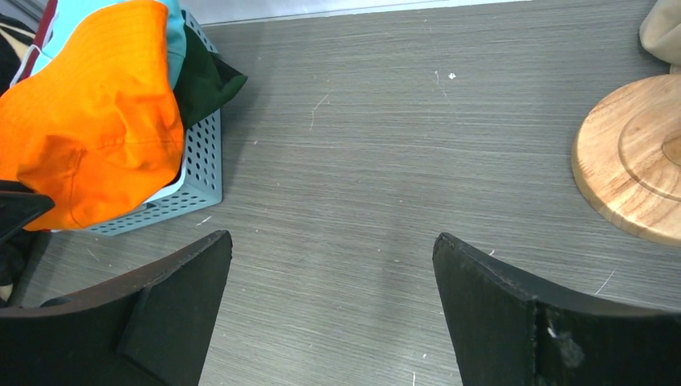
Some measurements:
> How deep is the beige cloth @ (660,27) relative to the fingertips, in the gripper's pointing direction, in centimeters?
24.1 centimeters
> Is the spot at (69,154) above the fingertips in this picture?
yes
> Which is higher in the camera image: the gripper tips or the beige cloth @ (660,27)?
the beige cloth @ (660,27)
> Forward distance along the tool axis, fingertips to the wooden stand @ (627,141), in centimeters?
14.5 centimeters
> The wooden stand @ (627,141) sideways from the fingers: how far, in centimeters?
right by 25.6 centimeters
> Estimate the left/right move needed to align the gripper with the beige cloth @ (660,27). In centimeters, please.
right by 30.3 centimeters
